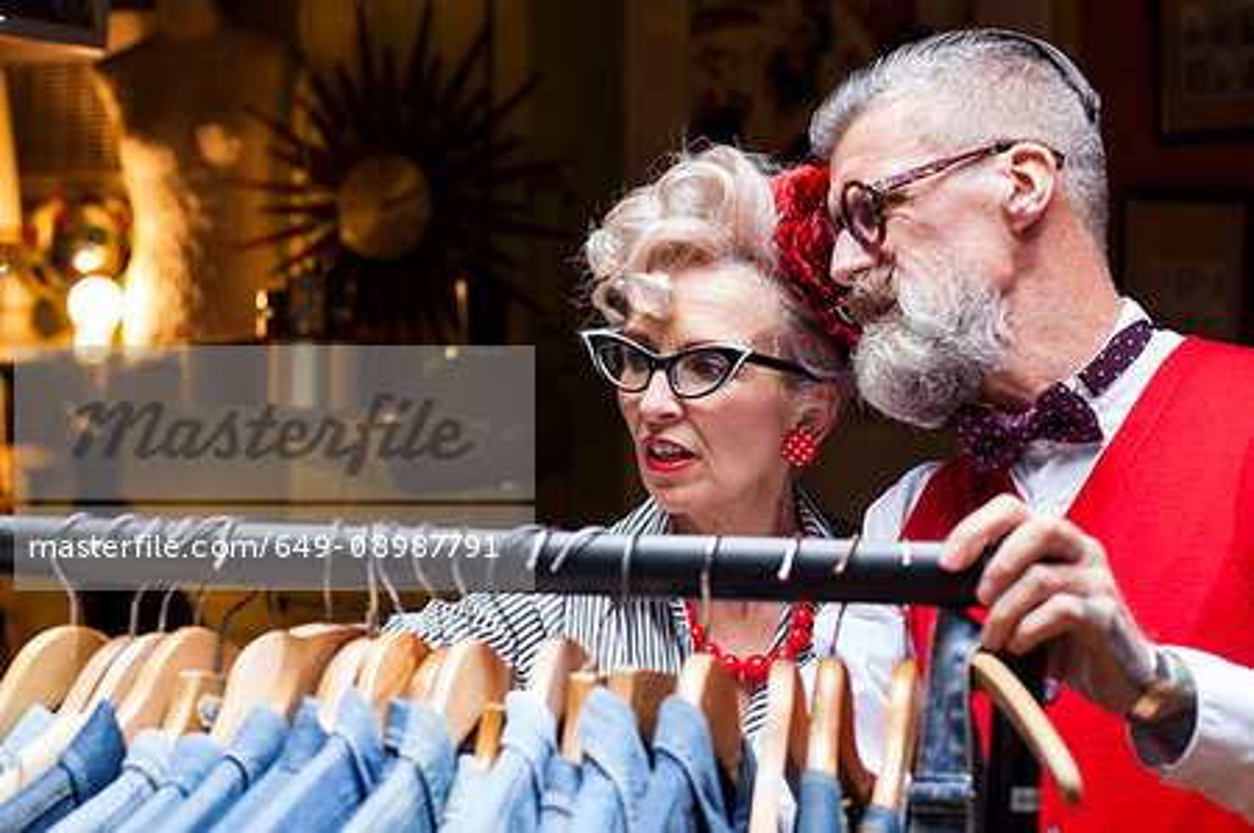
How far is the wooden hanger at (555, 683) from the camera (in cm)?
134.4
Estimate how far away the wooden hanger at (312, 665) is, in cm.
137.3
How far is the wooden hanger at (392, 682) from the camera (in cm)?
135.6
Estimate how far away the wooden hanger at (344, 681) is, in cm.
135.8
